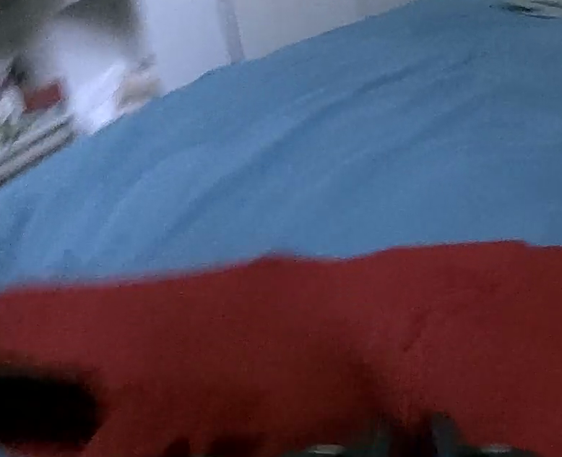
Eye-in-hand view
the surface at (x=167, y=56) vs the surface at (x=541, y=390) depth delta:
84.1cm.
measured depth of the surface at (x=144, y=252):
35.2cm.
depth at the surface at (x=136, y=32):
92.2cm.
